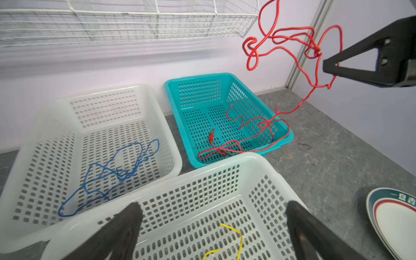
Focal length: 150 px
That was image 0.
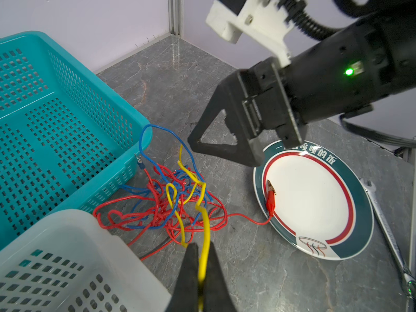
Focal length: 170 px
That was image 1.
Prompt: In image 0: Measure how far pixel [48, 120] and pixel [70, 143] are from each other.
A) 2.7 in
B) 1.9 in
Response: A

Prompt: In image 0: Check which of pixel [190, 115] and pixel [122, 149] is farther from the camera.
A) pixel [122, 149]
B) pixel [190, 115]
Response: B

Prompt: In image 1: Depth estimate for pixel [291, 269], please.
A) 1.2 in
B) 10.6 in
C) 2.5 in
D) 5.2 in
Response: B

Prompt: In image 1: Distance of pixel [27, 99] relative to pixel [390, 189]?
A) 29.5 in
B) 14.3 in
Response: A

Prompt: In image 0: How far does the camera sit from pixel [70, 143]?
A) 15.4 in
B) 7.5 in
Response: A

